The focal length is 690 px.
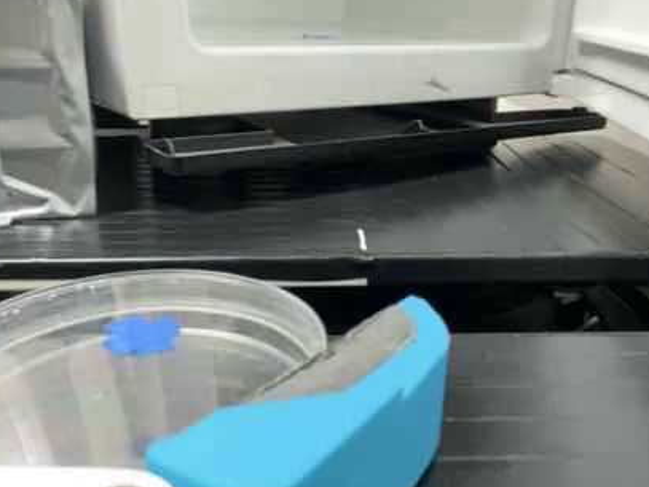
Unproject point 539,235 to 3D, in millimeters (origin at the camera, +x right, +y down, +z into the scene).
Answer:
(101, -4, 322)

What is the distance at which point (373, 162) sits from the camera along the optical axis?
0.443m

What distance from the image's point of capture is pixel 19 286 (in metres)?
0.296

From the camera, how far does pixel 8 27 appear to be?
31.1 centimetres

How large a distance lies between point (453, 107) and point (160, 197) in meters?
0.229

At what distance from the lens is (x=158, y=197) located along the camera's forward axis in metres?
0.374

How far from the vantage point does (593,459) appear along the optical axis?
15.3cm

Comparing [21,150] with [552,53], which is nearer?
[21,150]

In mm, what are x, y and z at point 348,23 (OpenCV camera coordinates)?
(24, -222, 701)

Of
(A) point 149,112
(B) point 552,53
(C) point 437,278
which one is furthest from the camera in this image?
(B) point 552,53

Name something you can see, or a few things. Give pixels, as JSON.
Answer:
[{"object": "petri dish", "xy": [94, 384]}]

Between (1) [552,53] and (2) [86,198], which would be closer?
(2) [86,198]

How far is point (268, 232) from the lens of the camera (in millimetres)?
326

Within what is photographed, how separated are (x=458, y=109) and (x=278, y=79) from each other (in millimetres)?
158

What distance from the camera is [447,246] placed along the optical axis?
1.010 feet

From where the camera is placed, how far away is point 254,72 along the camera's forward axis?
38.9 cm

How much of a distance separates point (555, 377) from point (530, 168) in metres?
0.278

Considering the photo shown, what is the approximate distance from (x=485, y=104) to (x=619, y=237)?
0.679ft
